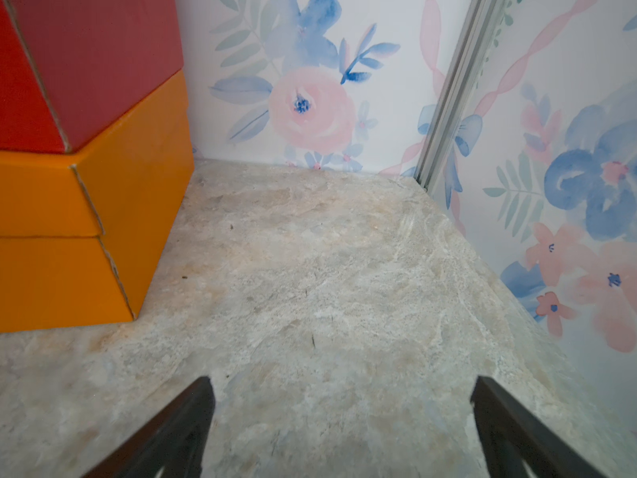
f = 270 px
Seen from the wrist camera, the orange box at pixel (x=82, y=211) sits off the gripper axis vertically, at 37 mm up.
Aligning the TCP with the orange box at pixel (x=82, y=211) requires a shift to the left.
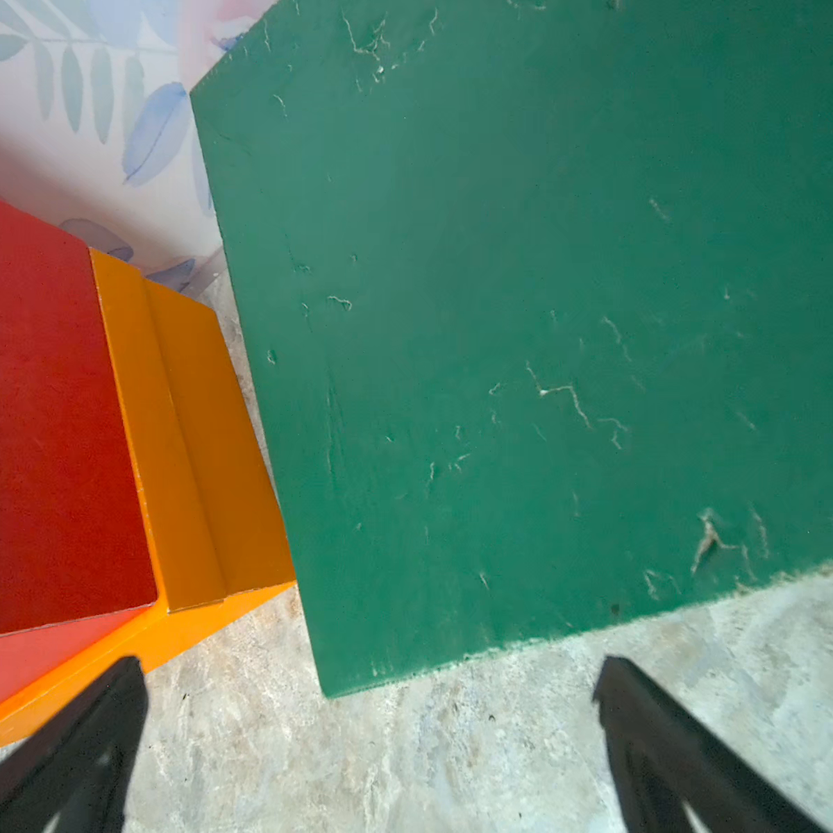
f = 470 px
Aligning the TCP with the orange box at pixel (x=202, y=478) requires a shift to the left.
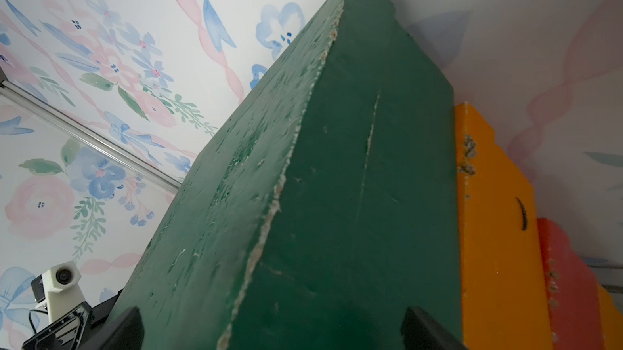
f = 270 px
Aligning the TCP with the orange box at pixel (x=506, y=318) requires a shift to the right.
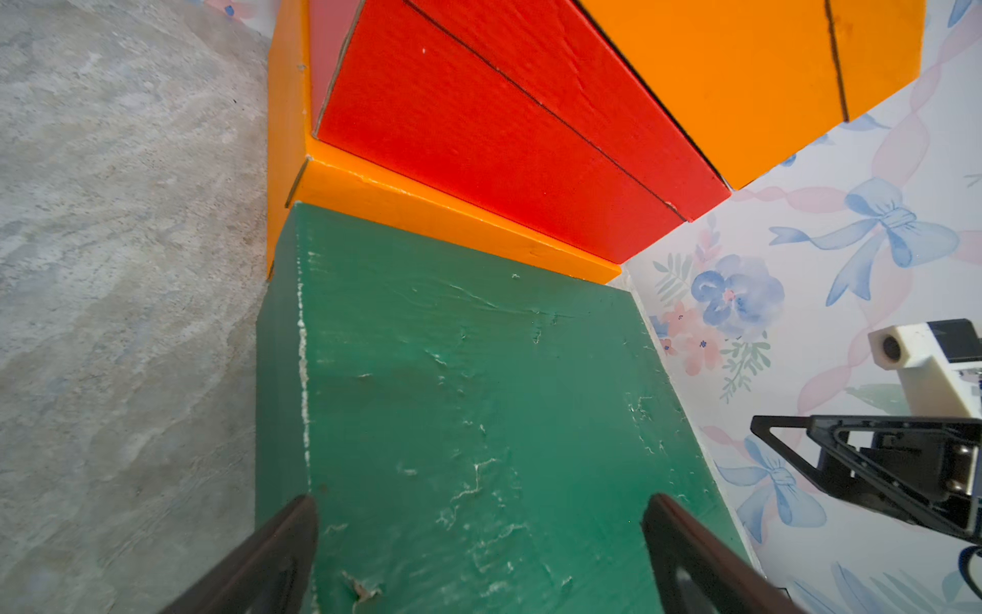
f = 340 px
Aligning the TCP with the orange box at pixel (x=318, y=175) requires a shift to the left.
